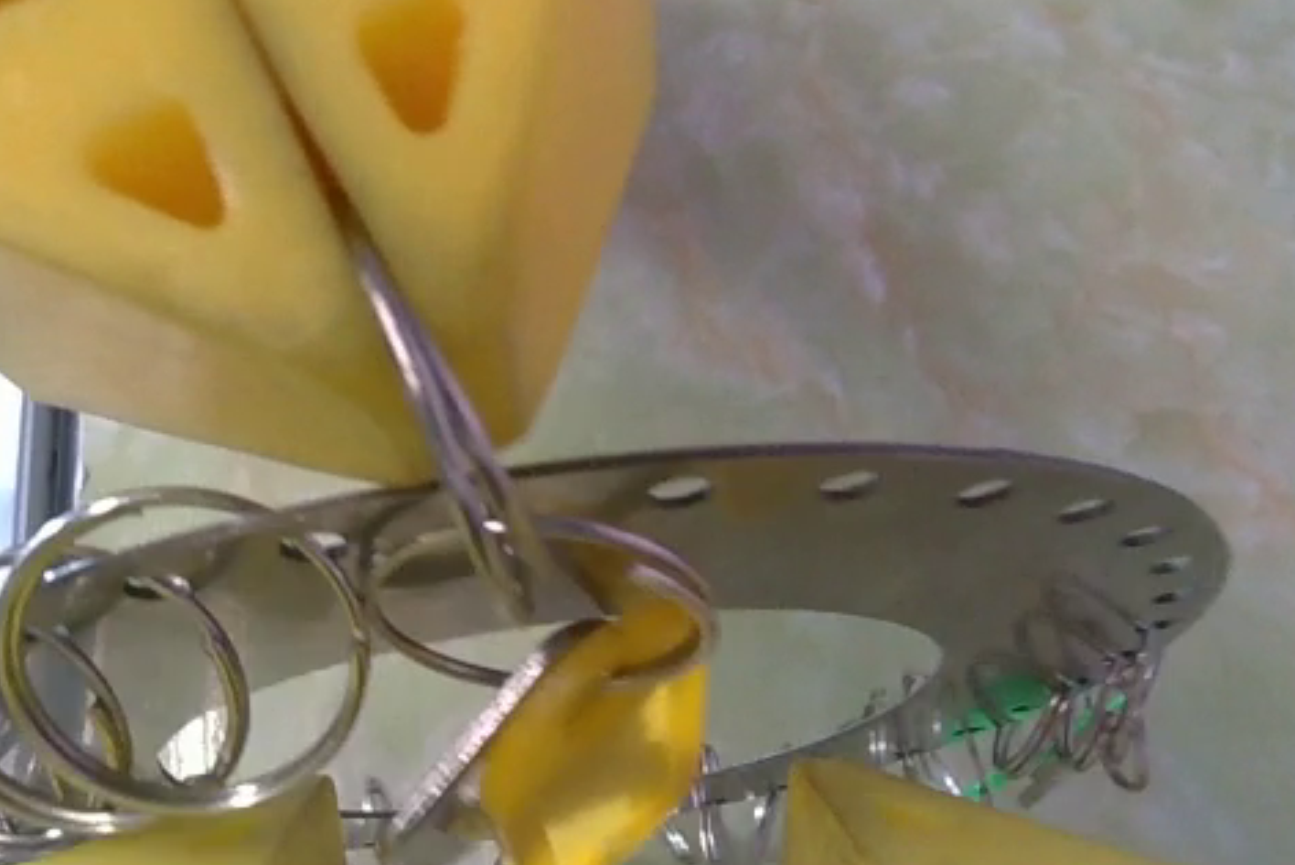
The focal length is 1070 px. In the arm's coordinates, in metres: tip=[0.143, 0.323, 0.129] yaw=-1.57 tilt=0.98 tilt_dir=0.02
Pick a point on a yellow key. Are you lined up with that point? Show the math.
Yellow key: pixel (591, 745)
Spot straight below the gripper: (562, 821)
Error right in the image ~ 0.002 m
Error up in the image ~ 0.004 m
Image right, in the arm's axes = (cos(yaw), sin(yaw)) = (cos(-1.57), sin(-1.57)) = (0.001, -1.000)
Image up, in the arm's axes = (-sin(yaw), cos(yaw)) = (1.000, 0.001)
Move = error right * image right + error up * image up = 0.002 * (0.001, -1.000) + 0.004 * (1.000, 0.001) = (0.004, -0.002) m
Goal = tip + move = (0.143, 0.323) + (0.004, -0.002) = (0.147, 0.321) m
Length of the move = sqrt(0.004**2 + (-0.002)**2) = 0.004 m
Lined up (within 0.02 m)? 0.004 < 0.02, so yes
